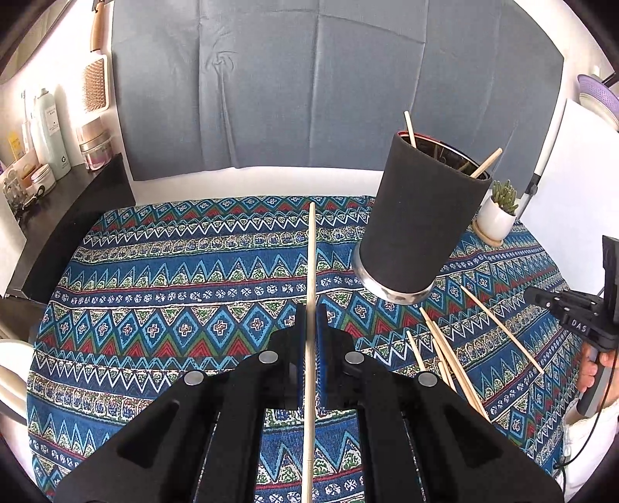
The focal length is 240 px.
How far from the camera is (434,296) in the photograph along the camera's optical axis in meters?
0.273

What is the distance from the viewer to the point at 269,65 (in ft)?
1.005

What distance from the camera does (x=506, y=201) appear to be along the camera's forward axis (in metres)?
0.327

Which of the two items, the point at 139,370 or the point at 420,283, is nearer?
the point at 139,370

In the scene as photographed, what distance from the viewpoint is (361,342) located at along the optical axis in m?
0.221

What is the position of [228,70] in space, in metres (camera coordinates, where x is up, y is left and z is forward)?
(0.311, 0.136, 0.301)

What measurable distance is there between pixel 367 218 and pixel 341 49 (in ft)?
1.005

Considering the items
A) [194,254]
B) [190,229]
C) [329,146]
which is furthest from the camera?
[329,146]

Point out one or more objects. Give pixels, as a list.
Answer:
- bottles [50,134]

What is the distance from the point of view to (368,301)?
0.851 ft

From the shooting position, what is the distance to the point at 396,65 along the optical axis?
1.044 feet

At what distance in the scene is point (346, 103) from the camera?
37.5 centimetres

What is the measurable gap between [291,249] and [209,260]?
4.18 inches

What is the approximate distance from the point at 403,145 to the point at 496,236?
348 mm

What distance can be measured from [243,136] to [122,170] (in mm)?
282

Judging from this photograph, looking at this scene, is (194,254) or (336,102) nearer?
(194,254)

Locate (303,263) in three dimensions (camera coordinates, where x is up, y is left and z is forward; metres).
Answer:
(-0.013, 0.007, 0.291)

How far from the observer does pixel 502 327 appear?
0.778 ft
